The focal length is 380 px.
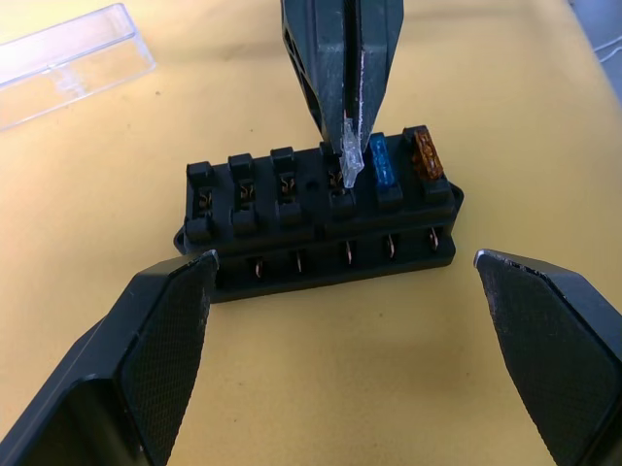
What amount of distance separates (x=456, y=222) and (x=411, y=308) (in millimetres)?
40

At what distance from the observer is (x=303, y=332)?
0.441ft

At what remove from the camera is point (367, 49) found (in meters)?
0.107

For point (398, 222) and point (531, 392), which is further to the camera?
point (398, 222)

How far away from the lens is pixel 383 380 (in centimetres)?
12.2

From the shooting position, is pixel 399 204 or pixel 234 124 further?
pixel 234 124

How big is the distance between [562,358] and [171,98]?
8.04 inches

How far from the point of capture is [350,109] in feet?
0.389

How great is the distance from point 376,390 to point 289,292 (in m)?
0.046

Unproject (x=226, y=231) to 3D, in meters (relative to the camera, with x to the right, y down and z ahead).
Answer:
(-0.027, 0.000, 0.125)

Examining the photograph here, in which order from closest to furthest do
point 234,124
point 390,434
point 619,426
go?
1. point 619,426
2. point 390,434
3. point 234,124

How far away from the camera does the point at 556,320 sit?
0.069 m

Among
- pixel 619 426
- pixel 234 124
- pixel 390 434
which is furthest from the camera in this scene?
pixel 234 124

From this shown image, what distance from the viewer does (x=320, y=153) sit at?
0.137 meters

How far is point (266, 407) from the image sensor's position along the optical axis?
0.123 metres

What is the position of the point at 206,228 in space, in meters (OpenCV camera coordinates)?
(-0.032, -0.001, 0.120)

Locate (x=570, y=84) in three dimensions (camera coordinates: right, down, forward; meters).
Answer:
(0.124, -0.069, 0.179)

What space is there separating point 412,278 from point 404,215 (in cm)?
2.9

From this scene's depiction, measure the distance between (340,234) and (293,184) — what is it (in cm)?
2.4

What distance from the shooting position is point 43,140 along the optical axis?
199mm

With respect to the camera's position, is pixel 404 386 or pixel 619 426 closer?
pixel 619 426

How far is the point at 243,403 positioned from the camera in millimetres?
124

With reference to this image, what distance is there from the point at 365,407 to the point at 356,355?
0.016 meters
